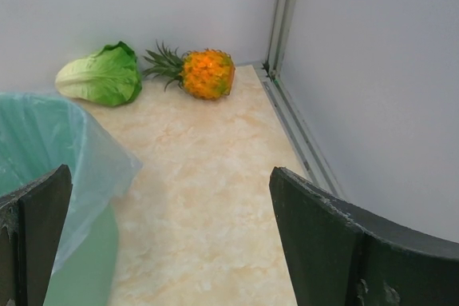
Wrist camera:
Operator: Facing the lens head-on, would the lettuce be off to your left or right?
Robot: Right.
Operator: To group a napkin with the lettuce, which side of the photo, left or right, should it be placed on?
Robot: Left.
